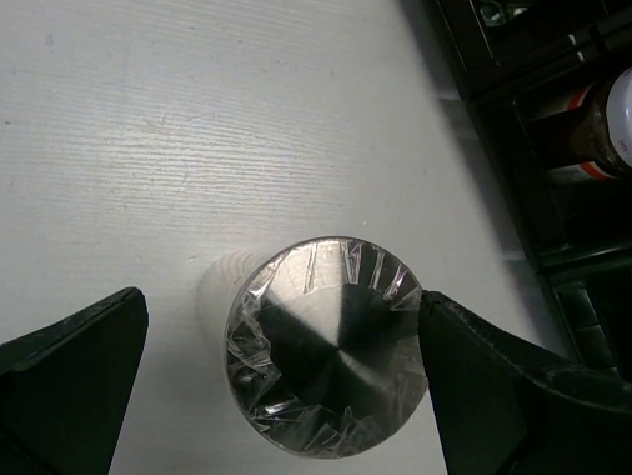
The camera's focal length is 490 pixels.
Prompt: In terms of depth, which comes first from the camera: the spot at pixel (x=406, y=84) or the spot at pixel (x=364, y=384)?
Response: the spot at pixel (x=364, y=384)

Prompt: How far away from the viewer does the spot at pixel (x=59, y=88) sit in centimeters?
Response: around 26.7 centimetres

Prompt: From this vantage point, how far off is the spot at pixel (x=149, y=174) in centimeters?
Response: around 28.0 centimetres

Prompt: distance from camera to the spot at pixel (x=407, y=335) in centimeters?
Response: around 15.6 centimetres

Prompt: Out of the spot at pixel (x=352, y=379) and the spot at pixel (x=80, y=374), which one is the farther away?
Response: the spot at pixel (x=352, y=379)

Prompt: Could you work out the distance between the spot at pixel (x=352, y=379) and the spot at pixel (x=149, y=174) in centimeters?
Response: around 18.7 centimetres

